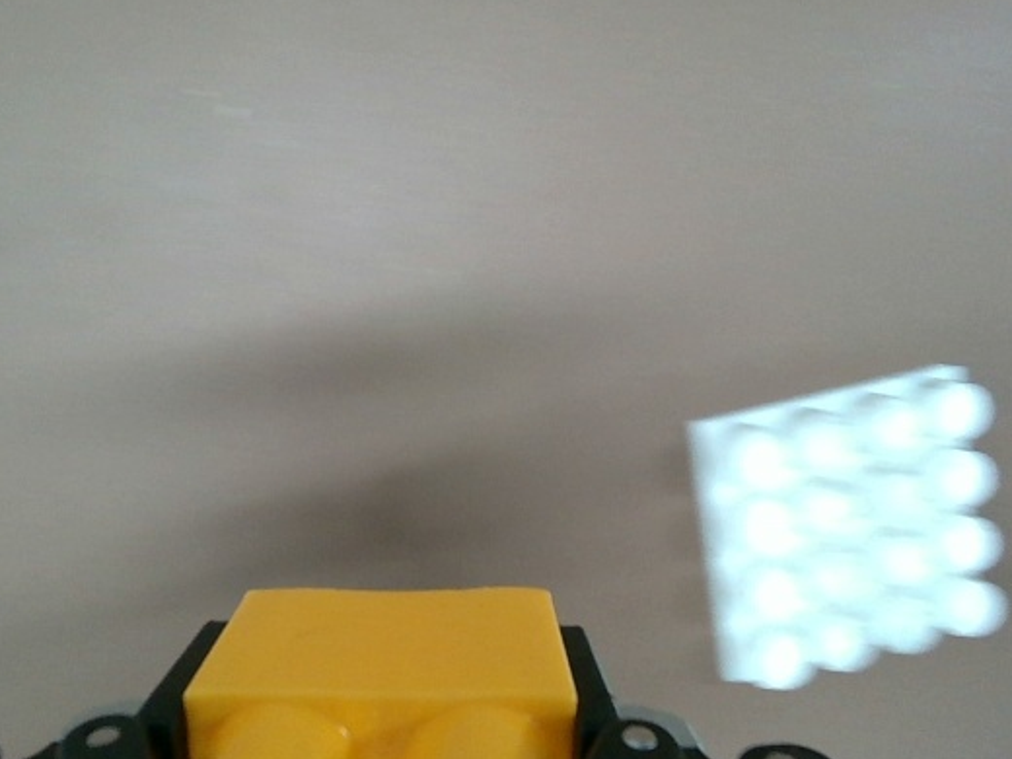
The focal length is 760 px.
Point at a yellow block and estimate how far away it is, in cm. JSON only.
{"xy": [347, 709], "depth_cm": 11.8}
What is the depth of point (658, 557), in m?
0.341
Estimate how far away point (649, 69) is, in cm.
31.1
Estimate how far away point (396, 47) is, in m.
0.296
